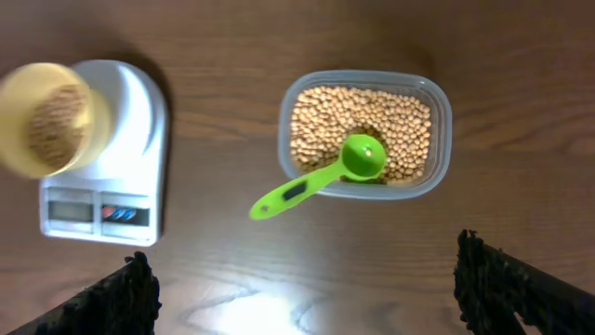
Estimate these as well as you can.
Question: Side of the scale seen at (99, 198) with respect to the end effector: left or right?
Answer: Left.

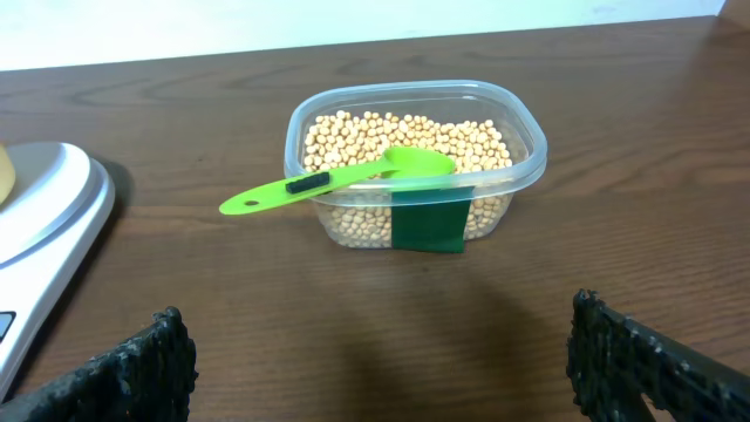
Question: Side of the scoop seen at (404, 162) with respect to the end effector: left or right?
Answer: Right.

